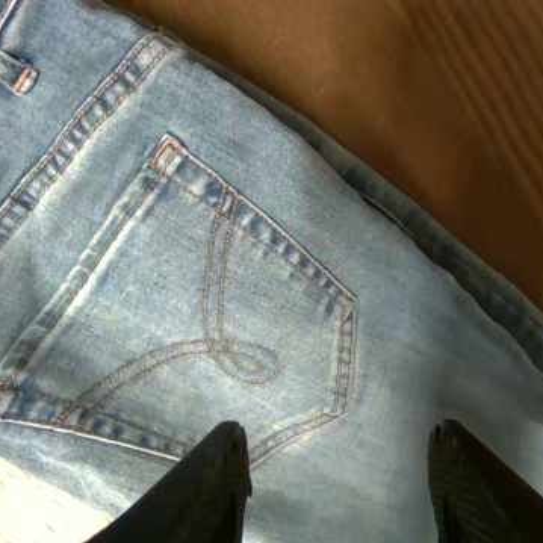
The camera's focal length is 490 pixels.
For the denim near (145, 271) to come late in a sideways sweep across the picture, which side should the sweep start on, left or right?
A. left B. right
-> B.
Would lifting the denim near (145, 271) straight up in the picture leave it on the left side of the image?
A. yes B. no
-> A.
